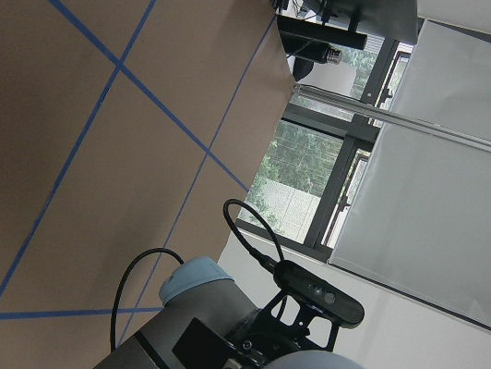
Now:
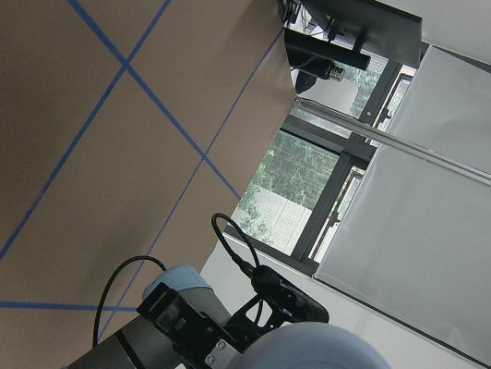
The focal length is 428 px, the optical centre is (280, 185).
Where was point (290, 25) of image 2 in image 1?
[282, 11]
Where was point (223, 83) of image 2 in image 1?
[220, 76]
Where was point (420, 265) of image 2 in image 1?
[434, 242]
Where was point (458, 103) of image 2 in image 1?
[459, 75]
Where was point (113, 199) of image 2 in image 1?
[121, 202]
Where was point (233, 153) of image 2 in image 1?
[236, 146]
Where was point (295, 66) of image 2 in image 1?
[291, 52]
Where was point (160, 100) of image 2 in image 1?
[158, 98]
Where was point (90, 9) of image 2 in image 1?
[78, 12]
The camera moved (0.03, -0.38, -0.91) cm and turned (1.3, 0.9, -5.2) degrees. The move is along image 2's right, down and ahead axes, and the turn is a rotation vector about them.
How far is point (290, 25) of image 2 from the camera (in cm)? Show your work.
Same point in image 1: (282, 11)
Lens distortion: small
Corrected for the turn = (282, 11) rotated by (-1.3, -0.9, 5.2) degrees = (290, 23)
Disparity in y = 23 − 25 = -2 px, too small to triangulate
Estimated depth ≈ 129.0 cm
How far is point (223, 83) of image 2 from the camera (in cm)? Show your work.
Same point in image 1: (220, 76)
Lens distortion: small
Corrected for the turn = (220, 76) rotated by (-1.3, -0.9, 5.2) degrees = (223, 81)
Disparity in y = 81 − 83 = -2 px, too small to triangulate
Estimated depth ≈ 95.6 cm
